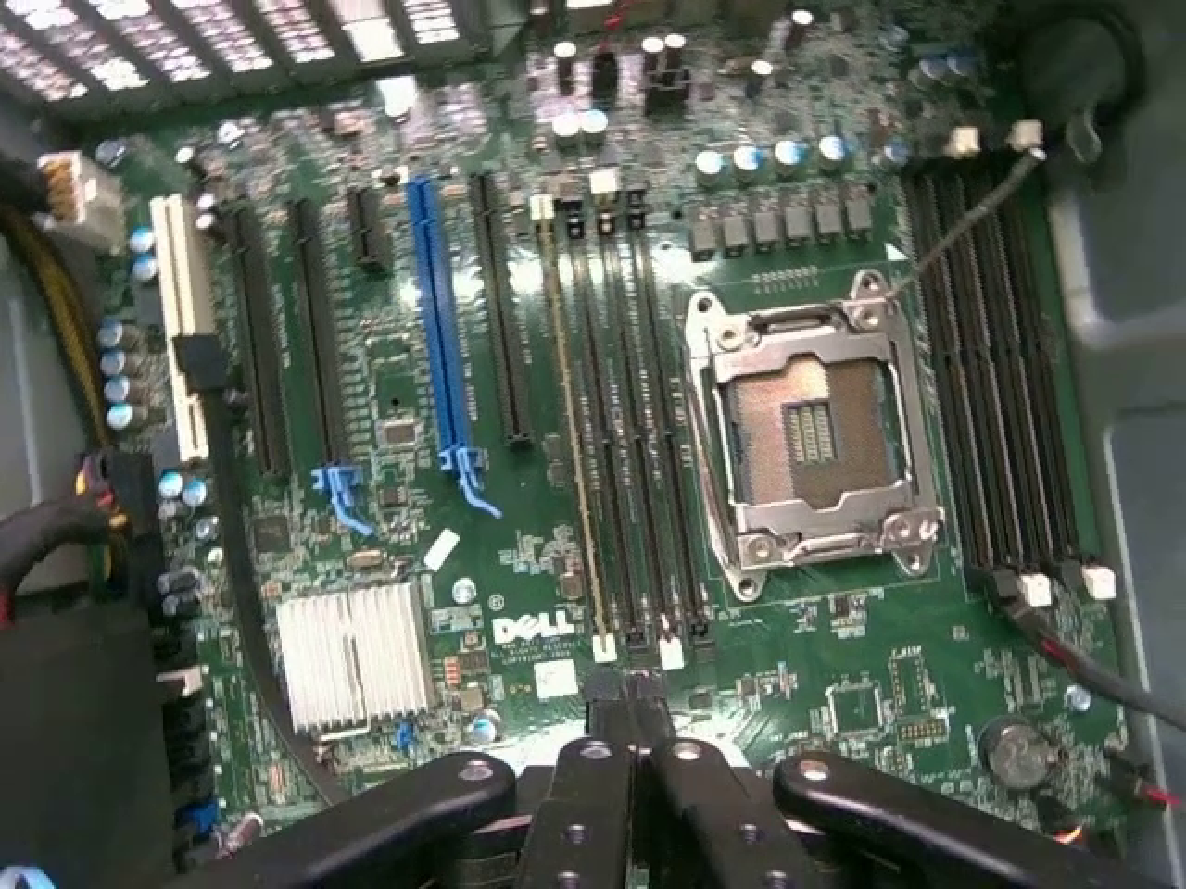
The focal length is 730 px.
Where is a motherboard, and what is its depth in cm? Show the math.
Pixel: (606, 389)
Opposite edges: (155, 459), (1074, 403)
Apparent span = √((1074 − 155)² + (459 − 403)²) = 921 px
Physical span ≈ 30.8 cm
Depth = focal length × physical span ÷ apparent span = 730 × 30.8 ÷ 921 = 24.4 cm
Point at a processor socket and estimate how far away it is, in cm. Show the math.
Pixel: (808, 434)
Opposite edges: (792, 307), (830, 560)
Apparent span = √((830 − 792)² + (560 − 307)²) = 256 px
Physical span ≈ 8.3 cm
Depth = focal length × physical span ÷ apparent span = 730 × 8.3 ÷ 256 = 23.7 cm
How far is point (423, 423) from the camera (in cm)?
24.5
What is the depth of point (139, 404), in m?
0.244
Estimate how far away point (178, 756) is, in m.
0.231
